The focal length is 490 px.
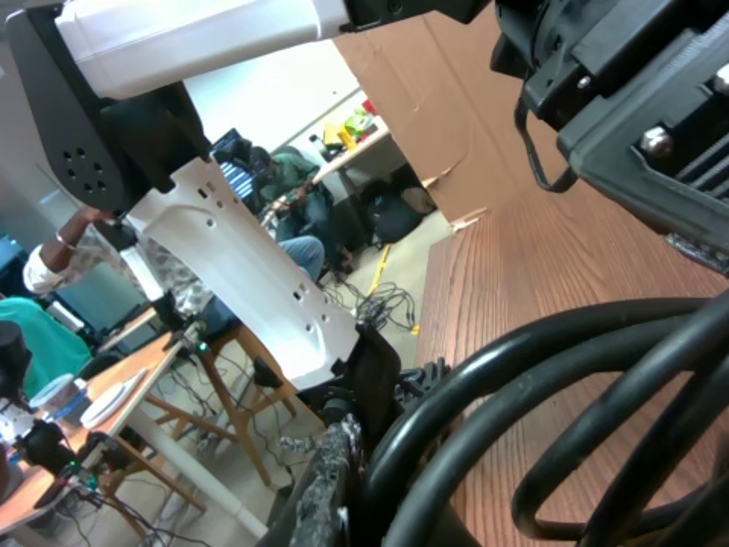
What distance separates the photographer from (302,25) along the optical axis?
245 millimetres

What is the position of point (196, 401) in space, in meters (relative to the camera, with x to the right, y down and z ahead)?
(-0.807, 0.618, 2.408)

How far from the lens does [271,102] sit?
302.8 cm

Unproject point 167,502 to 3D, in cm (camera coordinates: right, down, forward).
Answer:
(-87.9, 102.3, 223.4)

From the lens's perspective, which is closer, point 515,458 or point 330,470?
point 330,470

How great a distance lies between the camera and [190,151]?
36.2cm

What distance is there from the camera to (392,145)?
294.1cm

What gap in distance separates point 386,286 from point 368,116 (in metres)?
1.104

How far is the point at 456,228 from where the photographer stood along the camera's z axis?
0.913 meters

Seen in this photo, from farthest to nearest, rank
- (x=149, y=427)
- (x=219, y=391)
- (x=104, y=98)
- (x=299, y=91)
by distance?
(x=299, y=91) → (x=219, y=391) → (x=149, y=427) → (x=104, y=98)

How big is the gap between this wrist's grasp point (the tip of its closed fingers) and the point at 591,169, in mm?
100

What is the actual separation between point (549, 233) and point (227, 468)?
6.137ft

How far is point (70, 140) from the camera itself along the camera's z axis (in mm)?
321

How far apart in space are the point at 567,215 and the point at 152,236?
1.892 feet

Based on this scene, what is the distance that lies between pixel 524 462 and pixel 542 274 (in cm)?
28.4

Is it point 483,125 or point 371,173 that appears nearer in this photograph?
point 483,125

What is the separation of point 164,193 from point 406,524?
13.02 inches

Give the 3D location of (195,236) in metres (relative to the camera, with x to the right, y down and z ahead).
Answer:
(-0.123, -0.027, 0.363)

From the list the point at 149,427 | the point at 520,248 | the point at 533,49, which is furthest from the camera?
the point at 149,427

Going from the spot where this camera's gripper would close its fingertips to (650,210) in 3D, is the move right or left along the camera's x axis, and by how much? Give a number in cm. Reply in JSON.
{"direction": "right", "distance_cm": 7.5}

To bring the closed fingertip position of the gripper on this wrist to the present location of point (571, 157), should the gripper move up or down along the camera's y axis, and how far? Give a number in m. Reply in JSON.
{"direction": "up", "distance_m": 0.069}

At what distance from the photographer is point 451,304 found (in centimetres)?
71.0

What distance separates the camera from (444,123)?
2.715 feet

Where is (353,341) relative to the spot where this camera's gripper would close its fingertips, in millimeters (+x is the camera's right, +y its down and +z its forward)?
(-13, 22, 318)

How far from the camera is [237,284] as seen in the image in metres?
0.378

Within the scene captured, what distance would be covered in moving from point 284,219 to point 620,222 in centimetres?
230.4

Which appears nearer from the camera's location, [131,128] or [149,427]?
[131,128]
